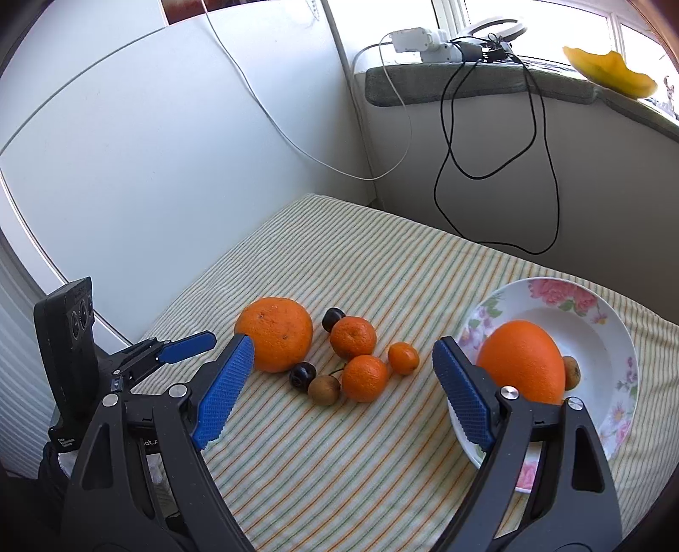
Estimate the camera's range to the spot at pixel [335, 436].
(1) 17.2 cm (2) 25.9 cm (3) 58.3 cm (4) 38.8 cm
(1) 17.2 cm
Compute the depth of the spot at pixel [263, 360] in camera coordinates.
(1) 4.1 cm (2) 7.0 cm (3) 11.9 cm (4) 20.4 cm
(4) 20.4 cm
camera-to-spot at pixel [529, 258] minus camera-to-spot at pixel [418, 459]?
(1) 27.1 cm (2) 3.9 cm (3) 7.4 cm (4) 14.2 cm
(1) 27.1 cm
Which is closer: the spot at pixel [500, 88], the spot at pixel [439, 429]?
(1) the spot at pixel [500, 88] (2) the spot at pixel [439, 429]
(2) the spot at pixel [439, 429]
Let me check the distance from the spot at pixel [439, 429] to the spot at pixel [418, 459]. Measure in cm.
2.7 cm
